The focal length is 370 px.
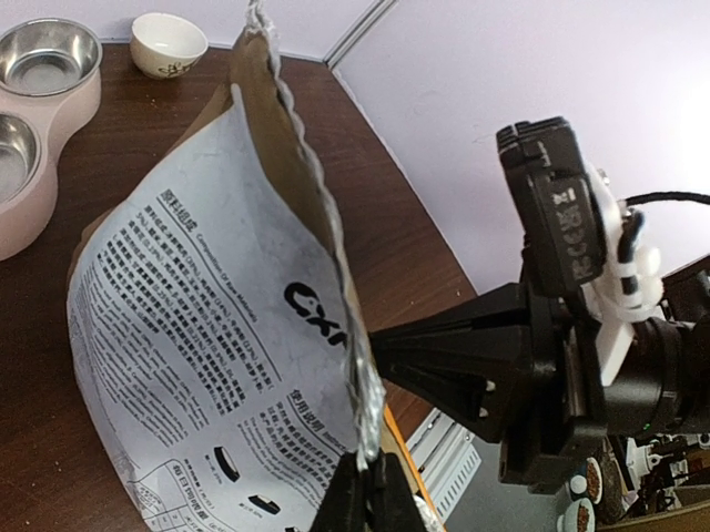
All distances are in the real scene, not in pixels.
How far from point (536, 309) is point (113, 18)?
25.38 inches

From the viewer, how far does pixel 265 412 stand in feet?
0.497

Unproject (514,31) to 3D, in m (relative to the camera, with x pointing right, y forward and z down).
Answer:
(0.291, 0.580, -0.477)

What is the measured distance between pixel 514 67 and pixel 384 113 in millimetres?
310

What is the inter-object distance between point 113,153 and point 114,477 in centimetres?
33.8

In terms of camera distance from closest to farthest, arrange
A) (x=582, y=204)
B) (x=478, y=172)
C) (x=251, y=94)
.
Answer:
(x=582, y=204), (x=251, y=94), (x=478, y=172)

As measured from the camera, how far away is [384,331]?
7.01 inches

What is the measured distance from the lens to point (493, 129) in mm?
673

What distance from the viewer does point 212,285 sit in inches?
5.85

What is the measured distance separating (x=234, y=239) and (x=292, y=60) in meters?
0.696

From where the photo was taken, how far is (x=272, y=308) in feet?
0.475

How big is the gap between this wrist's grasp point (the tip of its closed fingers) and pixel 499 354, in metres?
0.070

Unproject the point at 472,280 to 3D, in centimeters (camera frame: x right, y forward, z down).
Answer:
(23.3, 78.8, 0.9)

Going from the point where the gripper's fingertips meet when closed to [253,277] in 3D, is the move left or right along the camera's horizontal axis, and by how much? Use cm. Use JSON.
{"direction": "left", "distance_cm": 4.6}

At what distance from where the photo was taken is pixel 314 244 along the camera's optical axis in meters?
0.132

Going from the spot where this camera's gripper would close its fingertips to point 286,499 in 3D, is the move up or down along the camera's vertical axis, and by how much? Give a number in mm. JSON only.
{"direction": "down", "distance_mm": 56}

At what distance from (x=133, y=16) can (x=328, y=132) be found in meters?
0.403

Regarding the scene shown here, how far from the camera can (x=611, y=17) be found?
0.461 metres

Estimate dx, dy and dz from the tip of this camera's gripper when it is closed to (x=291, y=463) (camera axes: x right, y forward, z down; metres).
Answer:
(-0.034, 0.059, 0.031)

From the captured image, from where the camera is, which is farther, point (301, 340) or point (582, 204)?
point (301, 340)

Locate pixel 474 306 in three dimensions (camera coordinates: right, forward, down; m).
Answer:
(0.049, 0.162, 0.013)

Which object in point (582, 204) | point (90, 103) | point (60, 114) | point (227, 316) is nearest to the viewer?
point (582, 204)

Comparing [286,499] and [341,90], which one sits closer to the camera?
[286,499]

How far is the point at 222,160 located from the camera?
0.454ft

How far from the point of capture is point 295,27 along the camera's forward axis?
2.120 feet

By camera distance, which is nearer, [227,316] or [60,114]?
[227,316]

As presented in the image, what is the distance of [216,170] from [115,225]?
0.055 meters
